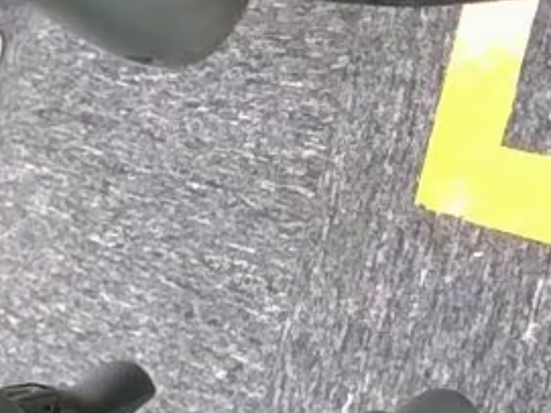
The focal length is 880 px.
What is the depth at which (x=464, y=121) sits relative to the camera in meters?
0.68

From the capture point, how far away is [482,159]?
0.67 m

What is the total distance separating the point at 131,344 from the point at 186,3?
32.06 inches

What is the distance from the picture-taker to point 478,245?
0.66 metres

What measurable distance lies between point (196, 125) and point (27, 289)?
1.014 feet

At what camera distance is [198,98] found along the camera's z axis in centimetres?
86.3

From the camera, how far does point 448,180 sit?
68.4 cm

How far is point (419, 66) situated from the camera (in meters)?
0.71

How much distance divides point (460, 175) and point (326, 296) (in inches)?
6.09

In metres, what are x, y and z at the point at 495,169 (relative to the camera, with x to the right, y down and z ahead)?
(0.163, -0.028, 0.661)

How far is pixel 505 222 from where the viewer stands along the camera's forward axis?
25.66 inches

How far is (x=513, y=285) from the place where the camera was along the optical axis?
25.28 inches

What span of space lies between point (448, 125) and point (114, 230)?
393 millimetres

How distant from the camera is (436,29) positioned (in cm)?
70.3

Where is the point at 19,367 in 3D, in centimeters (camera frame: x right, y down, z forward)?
(-29.5, 18.5, 100.2)

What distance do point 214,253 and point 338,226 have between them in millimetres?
142

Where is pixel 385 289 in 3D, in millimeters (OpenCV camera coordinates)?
(87, 67, 709)

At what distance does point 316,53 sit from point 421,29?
0.11 m
